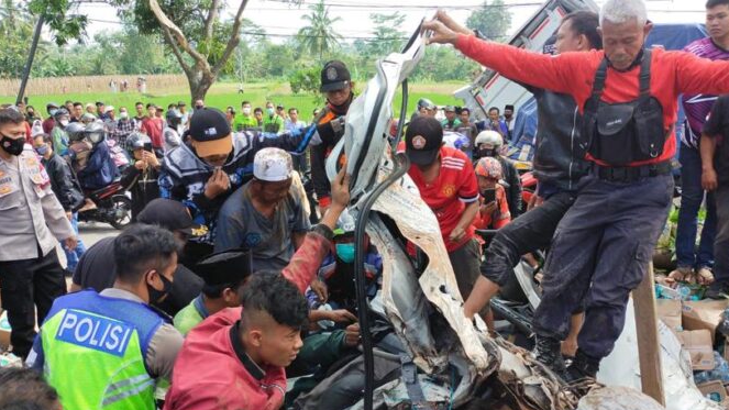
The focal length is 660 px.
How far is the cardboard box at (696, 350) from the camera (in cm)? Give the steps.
Edges: (695, 329), (695, 370)
Real span ≈ 26.7 cm
Apparent span = 370 - 329 = 41 px
Distance from the camera = focal length * real span / apparent span = 660 * 26.7 / 41 = 429.8 cm
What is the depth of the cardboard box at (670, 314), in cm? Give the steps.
Edges: (676, 299), (676, 330)
Real span ≈ 21.9 cm
Apparent span = 330 - 299 = 31 px
Distance from the camera = focal length * real span / apparent span = 660 * 21.9 / 31 = 466.3 cm
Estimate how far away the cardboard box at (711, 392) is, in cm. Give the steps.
Edges: (700, 391), (727, 391)
Real span ≈ 16.2 cm
Apparent span = 727 - 700 = 27 px
Distance from the camera = focal length * real span / apparent span = 660 * 16.2 / 27 = 396.0 cm
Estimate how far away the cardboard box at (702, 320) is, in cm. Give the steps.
Edges: (682, 303), (728, 303)
Real span ≈ 32.6 cm
Apparent span = 728 - 682 = 46 px
Distance from the camera = focal length * real span / apparent span = 660 * 32.6 / 46 = 467.7 cm
